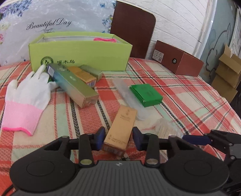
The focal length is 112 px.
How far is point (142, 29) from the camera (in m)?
0.416
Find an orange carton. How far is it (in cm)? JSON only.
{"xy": [84, 75], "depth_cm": 23.2}
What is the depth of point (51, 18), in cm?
25.2
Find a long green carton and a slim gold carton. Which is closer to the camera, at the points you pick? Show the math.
Long green carton: pixel (75, 86), depth ≈ 18.7 cm
Slim gold carton: pixel (122, 128), depth ≈ 14.2 cm
Depths: 14.2 < 18.7
Closer to the camera: slim gold carton
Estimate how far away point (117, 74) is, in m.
0.315
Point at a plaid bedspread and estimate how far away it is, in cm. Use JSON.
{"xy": [188, 98], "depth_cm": 32.6}
